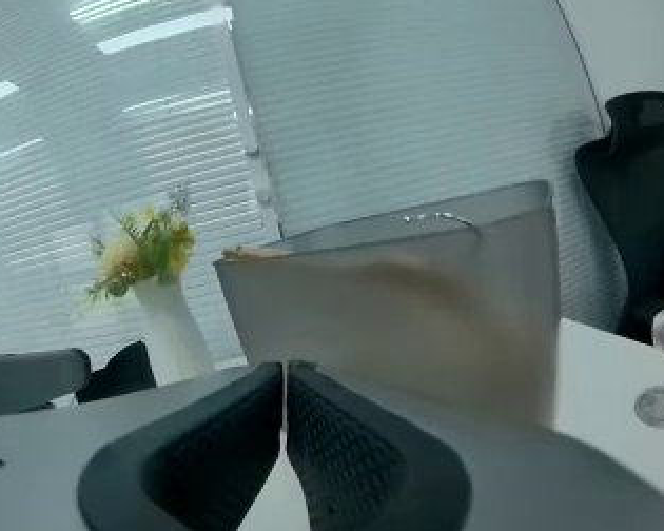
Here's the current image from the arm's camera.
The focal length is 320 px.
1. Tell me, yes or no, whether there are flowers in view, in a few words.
Yes, there are flowers.
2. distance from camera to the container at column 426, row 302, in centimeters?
22.8 cm
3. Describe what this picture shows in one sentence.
A dark two-fingered gripper is in front of a translucent grey bag or box on a white table, with a white vase of flowers, window blinds and a black chair behind it.
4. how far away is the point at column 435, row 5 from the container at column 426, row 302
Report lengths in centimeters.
87.0 cm
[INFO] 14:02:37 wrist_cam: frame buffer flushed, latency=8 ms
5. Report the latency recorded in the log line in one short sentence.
The recorded latency is 8 ms.
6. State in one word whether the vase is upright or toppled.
Upright
